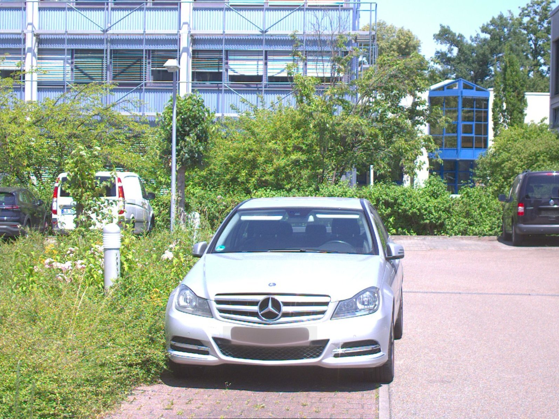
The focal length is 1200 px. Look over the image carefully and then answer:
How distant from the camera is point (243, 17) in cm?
4553

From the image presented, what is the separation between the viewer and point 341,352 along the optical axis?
8784 millimetres

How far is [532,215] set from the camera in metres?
29.2

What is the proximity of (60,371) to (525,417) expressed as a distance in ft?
10.4

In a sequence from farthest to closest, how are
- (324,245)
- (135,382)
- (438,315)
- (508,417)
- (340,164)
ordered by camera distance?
(340,164) > (438,315) > (324,245) > (135,382) > (508,417)

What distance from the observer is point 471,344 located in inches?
470

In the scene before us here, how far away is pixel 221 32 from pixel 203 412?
37418 mm

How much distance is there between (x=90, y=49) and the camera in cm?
4622

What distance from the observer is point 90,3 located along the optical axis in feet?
152

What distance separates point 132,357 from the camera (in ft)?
28.3

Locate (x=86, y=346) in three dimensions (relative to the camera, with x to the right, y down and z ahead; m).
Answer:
(-1.35, 0.95, 8.32)

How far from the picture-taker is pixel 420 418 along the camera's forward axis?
26.4 ft

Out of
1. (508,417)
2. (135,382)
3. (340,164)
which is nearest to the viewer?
(508,417)

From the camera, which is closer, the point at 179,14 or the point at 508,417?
the point at 508,417

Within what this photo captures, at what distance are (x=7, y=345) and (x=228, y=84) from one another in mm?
38394

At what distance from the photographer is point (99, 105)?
37.5 m

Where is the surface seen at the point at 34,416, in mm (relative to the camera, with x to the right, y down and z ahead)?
(-1394, 1168, 6788)

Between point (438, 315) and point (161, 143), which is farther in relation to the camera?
point (161, 143)

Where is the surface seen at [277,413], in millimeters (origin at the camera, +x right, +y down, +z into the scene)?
(-10, 1387, 8208)

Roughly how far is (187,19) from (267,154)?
12.8 m

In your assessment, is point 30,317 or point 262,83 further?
point 262,83

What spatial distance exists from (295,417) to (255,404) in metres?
0.61

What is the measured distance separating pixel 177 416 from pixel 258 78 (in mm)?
42984
